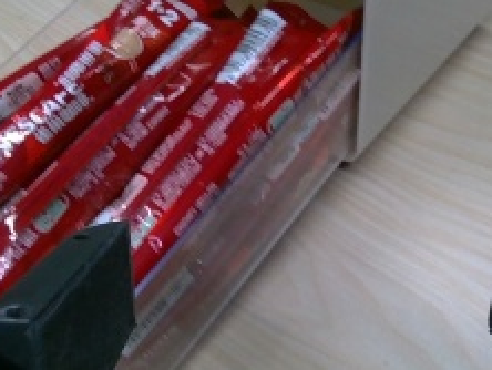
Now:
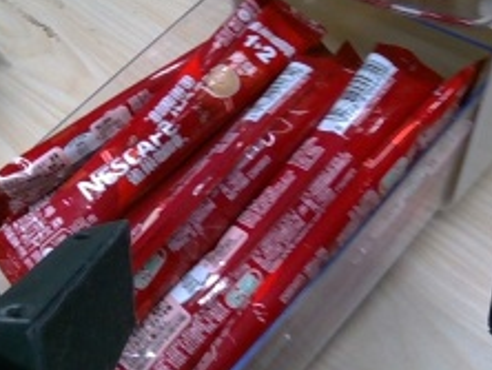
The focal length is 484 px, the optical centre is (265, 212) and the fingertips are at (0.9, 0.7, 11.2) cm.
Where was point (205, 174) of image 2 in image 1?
[105, 125]
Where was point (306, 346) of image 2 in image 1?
[216, 287]
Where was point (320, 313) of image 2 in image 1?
[224, 253]
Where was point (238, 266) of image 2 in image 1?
[139, 210]
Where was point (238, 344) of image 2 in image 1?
[136, 275]
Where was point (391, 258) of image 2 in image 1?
[298, 205]
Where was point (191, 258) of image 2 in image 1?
[97, 205]
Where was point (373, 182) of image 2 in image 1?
[261, 123]
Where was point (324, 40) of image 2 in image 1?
[228, 5]
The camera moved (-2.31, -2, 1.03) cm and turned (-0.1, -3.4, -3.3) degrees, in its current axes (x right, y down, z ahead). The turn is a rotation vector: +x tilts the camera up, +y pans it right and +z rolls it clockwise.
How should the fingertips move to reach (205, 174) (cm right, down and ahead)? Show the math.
Same point in image 1: (105, 125)
Lens distortion: small
With the camera's turn undone = (105, 125) rotated by (0.1, 3.4, 3.3) degrees = (141, 118)
Shift in x = 141 - 205 = -64 px
Pixels from centre = 141 - 265 = -124 px
Depth = (focal length · move right - pixels from centre · move ahead) / shift = (484 · (-2.31) - (-124) · 1.03) / (-64) = (-1118.04 - (-127.72)) / (-64) = -990.32 / (-64) = 15.5 cm
Right of the camera = (x - centre x) · depth / focal length = (205 - 265) · 15.5 / 484 = -1.9 cm
Down from the camera = (y - centre y) · depth / focal length = (174 - 212) · 15.5 / 484 = -1.2 cm
From the fingertips = (right, down, depth) - fingertips = (-1.9, -1.2, 15.5) - (0.9, 0.7, 11.2) = (-2.8, -1.9, 4.3) cm
Is that point where the fingertips would close? no
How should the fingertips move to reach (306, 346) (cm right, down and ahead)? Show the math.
Same point in image 1: (216, 287)
Lens distortion: small
With the camera's turn undone = (216, 287) rotated by (0.1, 3.4, 3.3) degrees = (241, 284)
Shift in x = 241 - 306 = -65 px
Pixels from centre = 241 - 265 = -24 px
Depth = (focal length · move right - pixels from centre · move ahead) / shift = (484 · (-2.31) - (-24) · 1.03) / (-65) = (-1118.04 - (-24.72)) / (-65) = -1093.32 / (-65) = 16.8 cm
Right of the camera = (x - centre x) · depth / focal length = (306 - 265) · 16.8 / 484 = 1.4 cm
Down from the camera = (y - centre y) · depth / focal length = (346 - 212) · 16.8 / 484 = 4.7 cm
From the fingertips = (right, down, depth) - fingertips = (1.4, 4.7, 16.8) - (0.9, 0.7, 11.2) = (0.5, 4.0, 5.6) cm
Is that point where the fingertips would close? no
